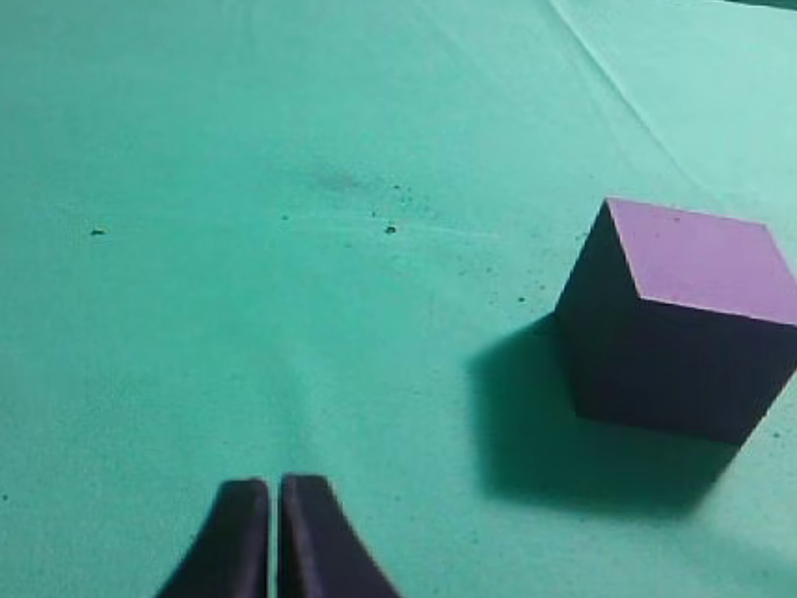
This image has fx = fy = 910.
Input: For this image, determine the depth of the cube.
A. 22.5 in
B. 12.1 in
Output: B. 12.1 in
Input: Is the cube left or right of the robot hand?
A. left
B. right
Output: B. right
